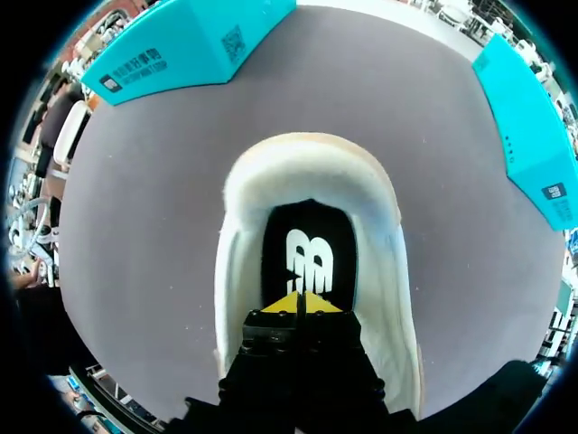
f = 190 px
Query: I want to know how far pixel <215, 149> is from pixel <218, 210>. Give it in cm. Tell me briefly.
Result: The straight-line distance between pixel <215, 149> and pixel <218, 210> is 6.3 cm.
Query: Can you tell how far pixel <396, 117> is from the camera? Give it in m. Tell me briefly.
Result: The estimated depth of pixel <396, 117> from the camera is 0.162 m.
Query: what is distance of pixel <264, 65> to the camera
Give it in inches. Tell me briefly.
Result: Measured from the camera, pixel <264, 65> is 6.9 in away.
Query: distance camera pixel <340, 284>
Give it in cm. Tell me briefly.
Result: Pixel <340, 284> has a depth from the camera of 11.2 cm.
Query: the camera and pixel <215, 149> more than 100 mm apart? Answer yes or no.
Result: Yes.
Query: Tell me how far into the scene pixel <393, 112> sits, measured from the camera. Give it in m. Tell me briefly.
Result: Pixel <393, 112> has a depth from the camera of 0.163 m.
